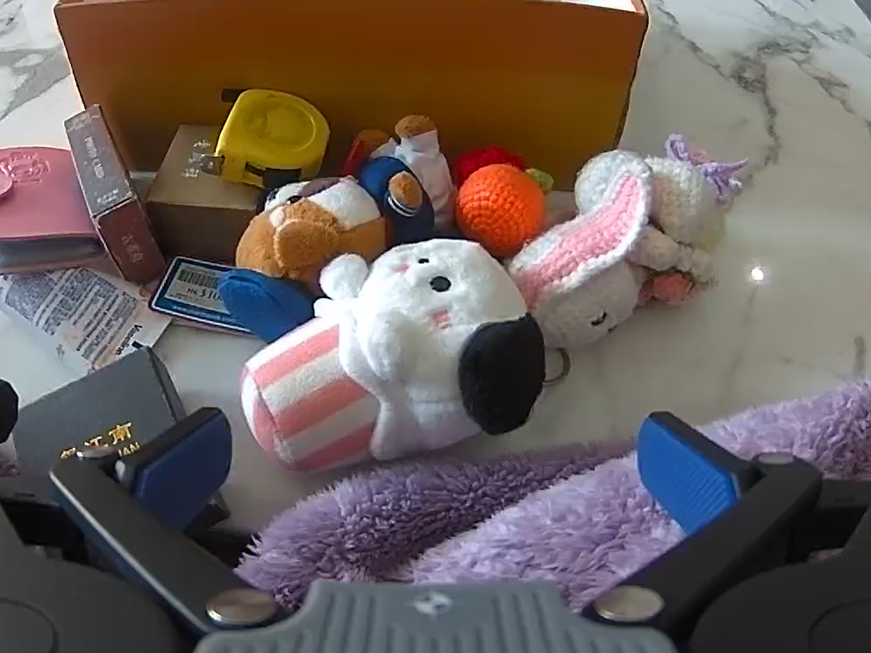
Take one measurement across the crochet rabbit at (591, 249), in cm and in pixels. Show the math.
Actual span ≈ 4.4 cm
Endpoints: (560, 224), (641, 288)
Apparent span = √((641 − 560)² + (288 − 224)²) = 103 px
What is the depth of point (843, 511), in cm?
7.6
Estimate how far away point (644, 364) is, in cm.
29.7
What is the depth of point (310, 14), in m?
0.28
